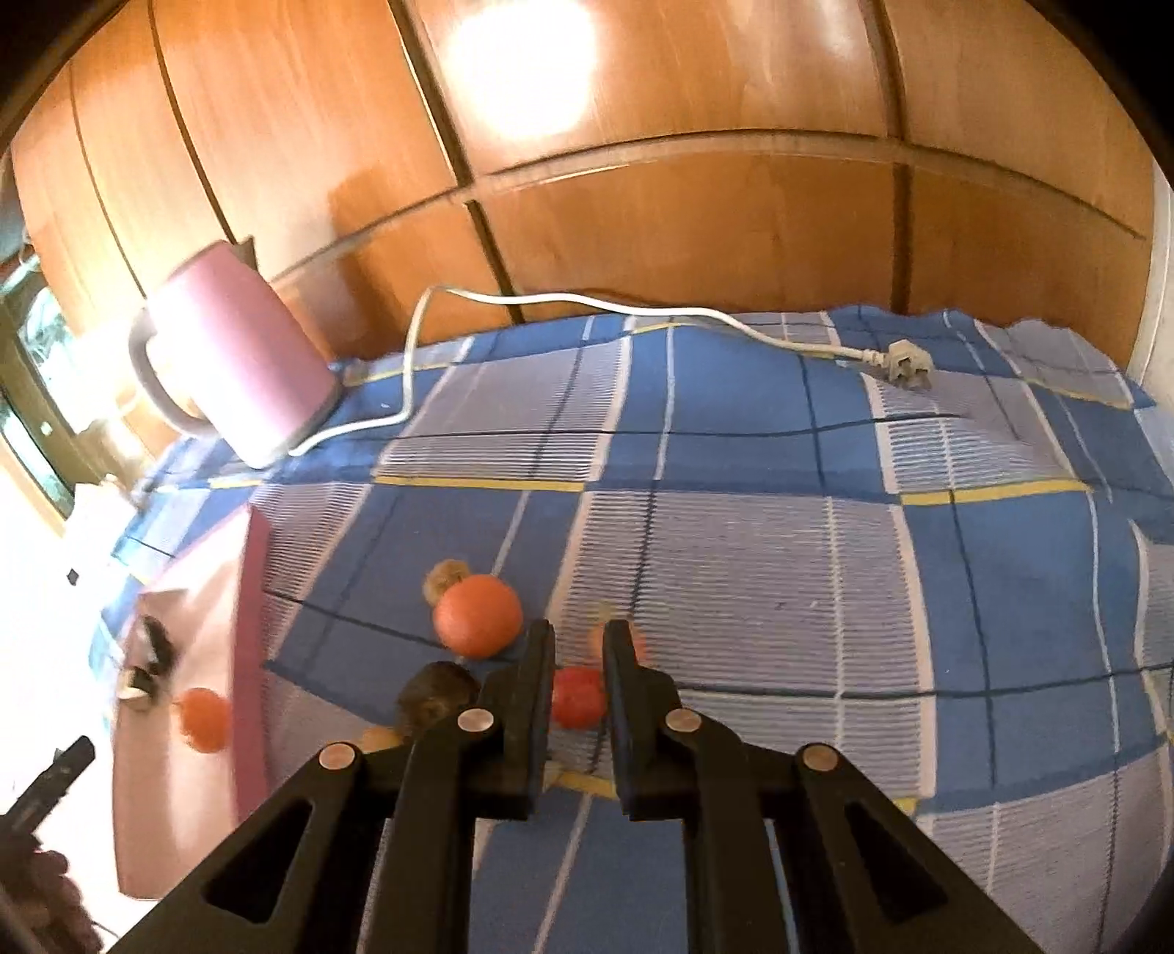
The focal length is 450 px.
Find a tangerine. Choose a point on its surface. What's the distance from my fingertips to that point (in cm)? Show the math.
Where the fingertips would meet: pixel (581, 636), depth: about 12.9 cm
Tangerine: pixel (478, 614), depth: about 18.3 cm
Ahead = object depth - fingertip depth = 18.3 - 12.9 = 5.4 cm
Right of the fingertips: about -4.3 cm
Down from the fingertips: about 0.6 cm
Straight-line distance = sqrt(ahead^2 + right^2 + down^2) = sqrt(5.4^2 + (-4.3)^2 + 0.6^2) = 6.9 cm
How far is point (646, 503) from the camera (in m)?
0.239
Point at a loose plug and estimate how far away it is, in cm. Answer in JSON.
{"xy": [910, 362], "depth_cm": 23.1}
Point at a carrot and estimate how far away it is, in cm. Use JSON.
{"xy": [580, 697], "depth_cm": 16.1}
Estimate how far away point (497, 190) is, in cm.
33.9
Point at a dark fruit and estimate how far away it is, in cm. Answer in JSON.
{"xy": [438, 697], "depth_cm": 16.8}
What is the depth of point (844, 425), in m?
0.223
